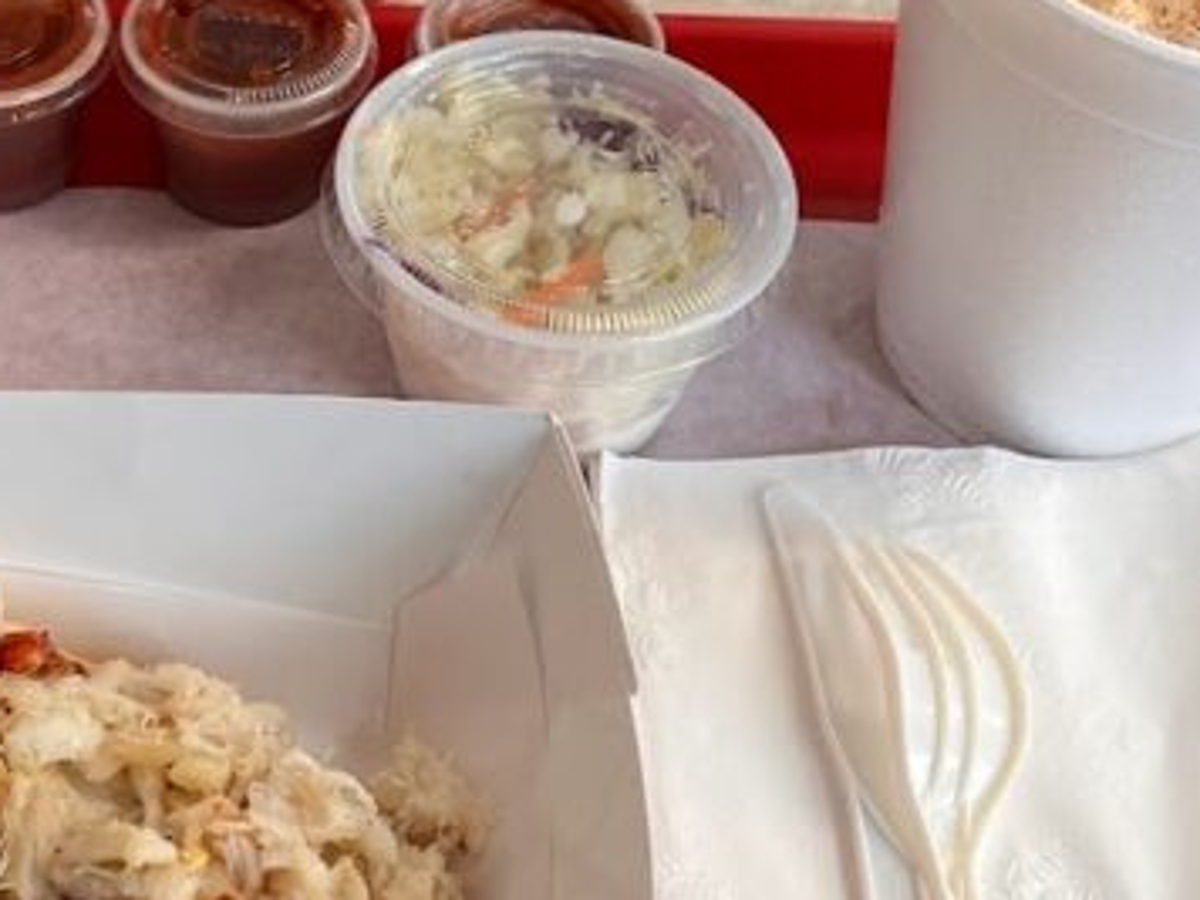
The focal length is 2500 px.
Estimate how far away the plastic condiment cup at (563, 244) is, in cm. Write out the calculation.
Endpoints: (329, 212), (801, 212)
Actual span ≈ 8.1 cm
Span in the image = 801 − 329 = 472 px
Depth = focal length × actual span / span in the image = 2500 × 8.1 / 472 = 42.9 cm
